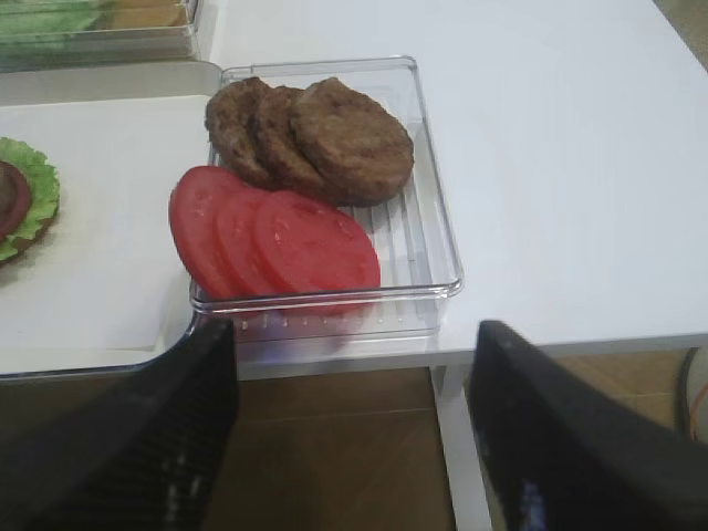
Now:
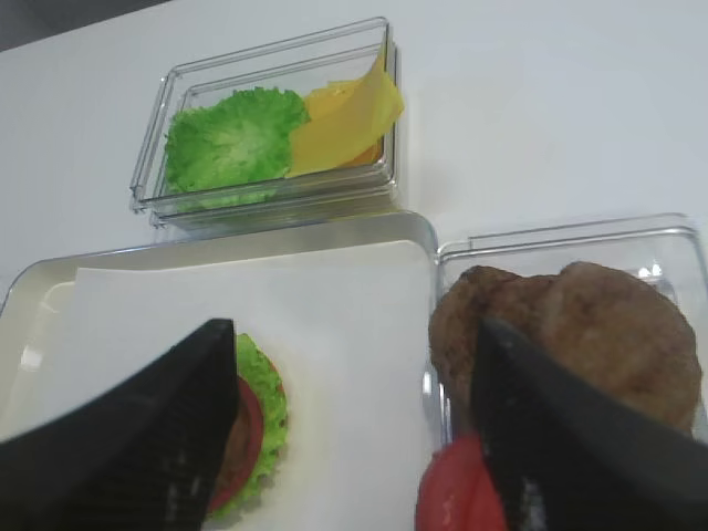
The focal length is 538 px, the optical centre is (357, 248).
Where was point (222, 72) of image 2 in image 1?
out of view
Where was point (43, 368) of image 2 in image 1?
out of view
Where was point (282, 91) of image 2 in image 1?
out of view
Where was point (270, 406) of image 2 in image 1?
[41, 191]
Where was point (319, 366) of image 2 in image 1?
[100, 179]
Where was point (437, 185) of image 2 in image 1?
[235, 64]
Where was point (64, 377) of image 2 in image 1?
out of view
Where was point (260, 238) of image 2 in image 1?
[55, 78]
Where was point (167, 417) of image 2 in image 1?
on the gripper
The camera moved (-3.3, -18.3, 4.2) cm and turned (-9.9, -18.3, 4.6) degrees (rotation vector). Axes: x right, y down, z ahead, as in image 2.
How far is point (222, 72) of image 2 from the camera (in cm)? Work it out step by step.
In image 1: out of view, so can't triangulate
Estimated depth ~ 45.2 cm
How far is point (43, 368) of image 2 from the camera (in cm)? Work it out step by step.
In image 1: out of view, so can't triangulate
Estimated depth ~ 43.4 cm
